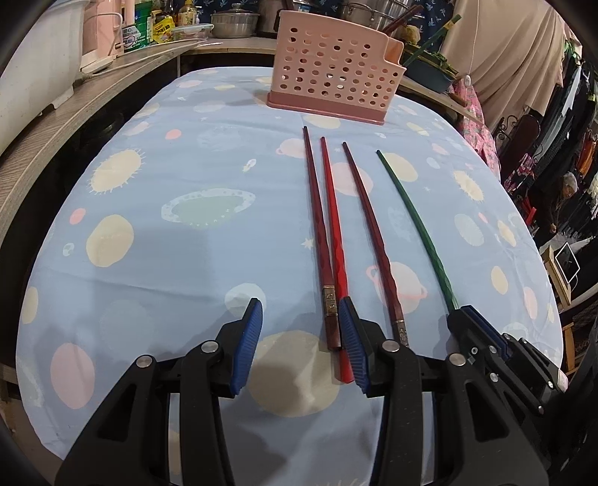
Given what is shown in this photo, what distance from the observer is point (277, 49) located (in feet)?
0.708

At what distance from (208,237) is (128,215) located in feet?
0.253

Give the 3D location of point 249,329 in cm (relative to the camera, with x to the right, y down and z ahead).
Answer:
(-2.2, 3.8, 9.3)

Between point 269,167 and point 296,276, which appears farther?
point 269,167

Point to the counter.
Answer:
(93, 97)

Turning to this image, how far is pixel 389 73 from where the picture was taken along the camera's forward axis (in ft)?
0.788

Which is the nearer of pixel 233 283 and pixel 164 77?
pixel 233 283

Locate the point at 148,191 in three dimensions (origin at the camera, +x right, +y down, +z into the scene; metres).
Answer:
(-0.130, -0.043, 0.163)

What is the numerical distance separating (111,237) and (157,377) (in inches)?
5.11

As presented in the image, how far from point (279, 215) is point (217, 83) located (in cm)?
32.9

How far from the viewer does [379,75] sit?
0.242 meters

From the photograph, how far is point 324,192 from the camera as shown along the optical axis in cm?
19.6

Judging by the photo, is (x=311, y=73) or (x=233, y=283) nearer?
(x=233, y=283)

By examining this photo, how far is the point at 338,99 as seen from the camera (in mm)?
275

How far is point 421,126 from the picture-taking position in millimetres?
362

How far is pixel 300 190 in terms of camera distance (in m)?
0.192

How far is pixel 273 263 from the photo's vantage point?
149 mm

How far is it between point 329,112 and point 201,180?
21.5 cm
